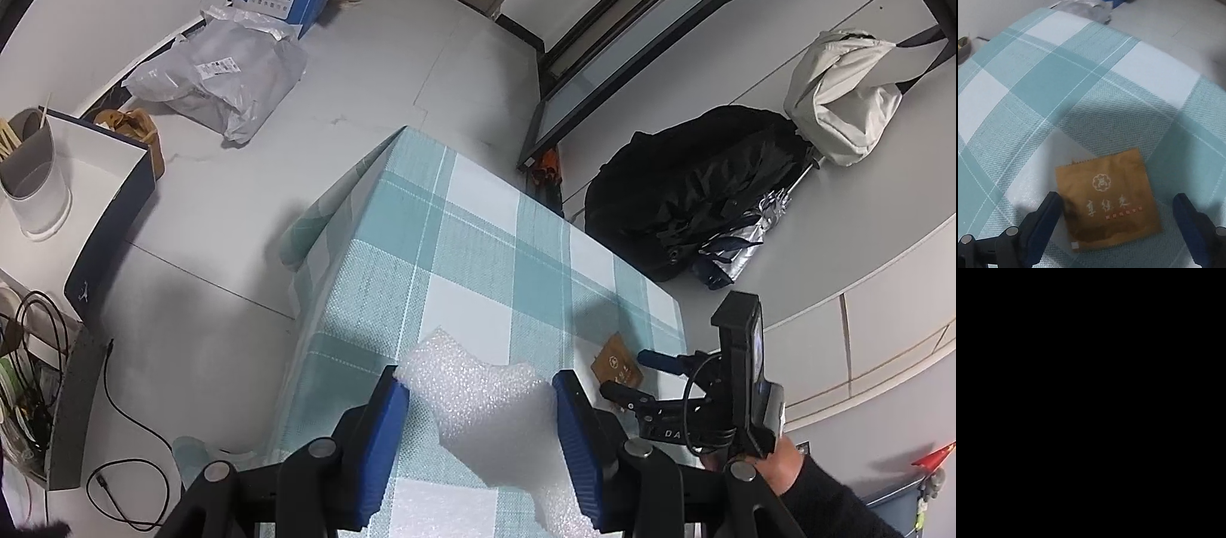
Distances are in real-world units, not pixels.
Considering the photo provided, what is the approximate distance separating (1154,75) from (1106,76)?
0.05 metres

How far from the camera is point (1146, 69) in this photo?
16.0 centimetres

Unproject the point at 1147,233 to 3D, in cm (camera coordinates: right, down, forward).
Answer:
(3.7, 6.9, 10.5)

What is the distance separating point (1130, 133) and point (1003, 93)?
135mm

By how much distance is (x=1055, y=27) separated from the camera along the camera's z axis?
0.20 metres

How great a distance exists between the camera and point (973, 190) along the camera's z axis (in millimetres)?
131

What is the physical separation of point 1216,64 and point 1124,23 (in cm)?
57.7

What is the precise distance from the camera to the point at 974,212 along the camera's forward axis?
123 millimetres

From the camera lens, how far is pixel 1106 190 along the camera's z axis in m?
0.12

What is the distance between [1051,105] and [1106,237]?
0.12m

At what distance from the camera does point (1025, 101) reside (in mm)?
160

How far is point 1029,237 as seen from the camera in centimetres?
6.9

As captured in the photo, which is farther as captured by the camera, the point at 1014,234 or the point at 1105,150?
the point at 1105,150

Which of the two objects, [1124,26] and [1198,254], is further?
[1124,26]

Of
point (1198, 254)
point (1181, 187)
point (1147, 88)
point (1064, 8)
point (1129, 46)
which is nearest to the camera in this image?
point (1198, 254)

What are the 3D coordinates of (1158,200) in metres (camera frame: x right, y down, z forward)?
(0.047, 0.048, 0.113)

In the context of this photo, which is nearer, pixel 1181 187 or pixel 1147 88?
pixel 1181 187

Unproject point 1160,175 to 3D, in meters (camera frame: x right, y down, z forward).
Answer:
(0.050, 0.030, 0.120)

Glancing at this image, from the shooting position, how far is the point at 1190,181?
11.5cm

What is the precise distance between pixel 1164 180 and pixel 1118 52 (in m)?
0.14

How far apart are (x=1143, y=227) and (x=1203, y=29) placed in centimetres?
130.7

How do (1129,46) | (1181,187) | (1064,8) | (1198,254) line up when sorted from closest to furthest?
(1198,254), (1181,187), (1129,46), (1064,8)

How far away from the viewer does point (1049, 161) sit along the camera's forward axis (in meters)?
0.13
